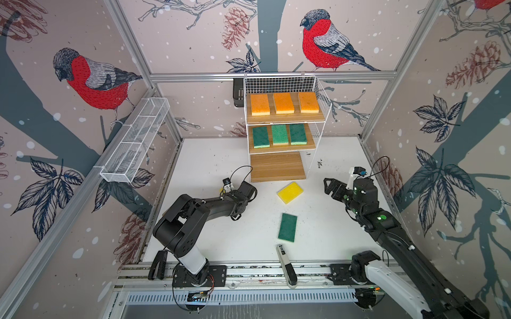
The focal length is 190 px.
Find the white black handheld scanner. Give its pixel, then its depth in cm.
(288, 269), 71.5 cm
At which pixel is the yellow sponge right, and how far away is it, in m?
(288, 193), 0.965 m
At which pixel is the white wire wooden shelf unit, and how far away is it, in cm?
(285, 118), 72.9 cm
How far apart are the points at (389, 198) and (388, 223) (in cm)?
57.0
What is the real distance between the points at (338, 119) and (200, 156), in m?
0.866
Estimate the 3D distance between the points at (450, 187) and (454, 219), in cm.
10.9
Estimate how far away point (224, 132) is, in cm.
125.3
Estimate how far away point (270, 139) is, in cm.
86.1
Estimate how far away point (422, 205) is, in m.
0.809
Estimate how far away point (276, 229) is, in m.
0.867
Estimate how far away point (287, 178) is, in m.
1.025
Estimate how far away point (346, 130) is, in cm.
125.0
